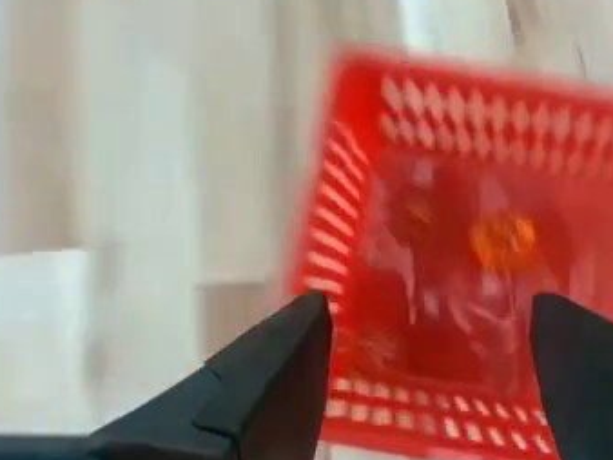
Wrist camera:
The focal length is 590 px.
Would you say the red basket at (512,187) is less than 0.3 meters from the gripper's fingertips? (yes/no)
yes
